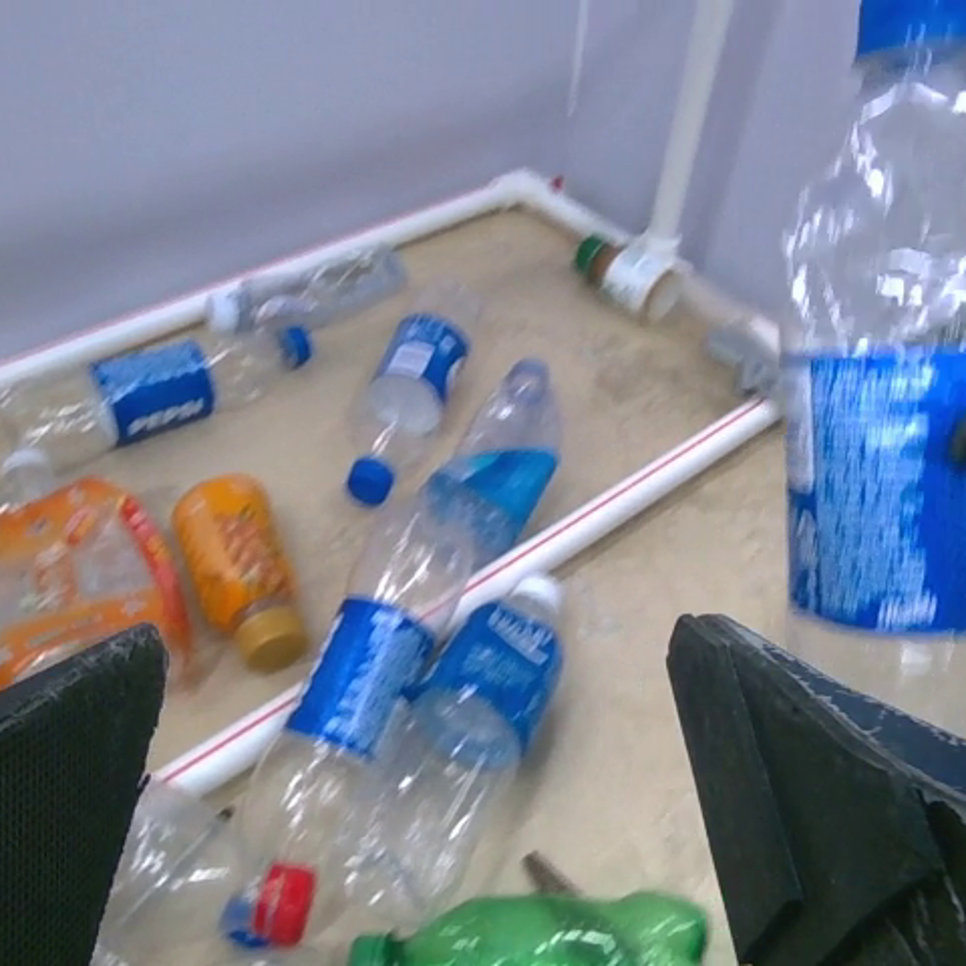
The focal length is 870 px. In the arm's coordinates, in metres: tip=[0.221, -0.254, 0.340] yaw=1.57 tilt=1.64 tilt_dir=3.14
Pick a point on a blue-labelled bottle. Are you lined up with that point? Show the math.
Blue-labelled bottle: at (924, 232)
Spot straight below the gripper: below the image
Gap right in the image: about 0.119 m
Gap up in the image: about 0.109 m
Image right, in the arm's axes = (cos(yaw), sin(yaw)) = (cos(1.57), sin(1.57)) = (0.001, 1.000)
Image up, in the arm's axes = (-sin(yaw), cos(yaw)) = (-1.000, 0.001)
Move = gap right * image right + gap up * image up = 0.119 * (0.001, 1.000) + 0.109 * (-1.000, 0.001) = (-0.109, 0.119) m
New position = tip + move = (0.221, -0.254) + (-0.109, 0.119) = (0.112, -0.135) m
Distance to move = sqrt((-0.109)^2 + 0.119^2) = 0.161 m
Lined up (within 0.02 m)? 0.161 >= 0.02, so no
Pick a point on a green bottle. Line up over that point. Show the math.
Green bottle: at (622, 924)
Spot straight below the gripper: below the image
Gap right in the image: about 0.082 m
Gap up in the image: about 0.046 m
Image right, in the arm's axes = (cos(yaw), sin(yaw)) = (cos(1.57), sin(1.57)) = (0.001, 1.000)
Image up, in the arm's axes = (-sin(yaw), cos(yaw)) = (-1.000, 0.001)
Move = gap right * image right + gap up * image up = 0.082 * (0.001, 1.000) + 0.046 * (-1.000, 0.001) = (-0.046, 0.082) m
New position = tip + move = (0.221, -0.254) + (-0.046, 0.082) = (0.175, -0.172) m
Distance to move = sqrt((-0.046)^2 + 0.082^2) = 0.094 m
Lined up already (within 0.02 m)? 0.094 >= 0.02, so no
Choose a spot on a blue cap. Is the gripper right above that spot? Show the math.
Blue cap: at (373, 473)
Spot straight below the gripper: below the image
Gap right in the image: about -0.048 m
Gap up in the image: about 0.331 m
Image right, in the arm's axes = (cos(yaw), sin(yaw)) = (cos(1.57), sin(1.57)) = (0.001, 1.000)
Image up, in the arm's axes = (-sin(yaw), cos(yaw)) = (-1.000, 0.001)
Move = gap right * image right + gap up * image up = -0.048 * (0.001, 1.000) + 0.331 * (-1.000, 0.001) = (-0.331, -0.048) m
New position = tip + move = (0.221, -0.254) + (-0.331, -0.048) = (-0.110, -0.302) m
Distance to move = sqrt((-0.331)^2 + (-0.048)^2) = 0.334 m
Lined up (within 0.02 m)? 0.334 >= 0.02, so no
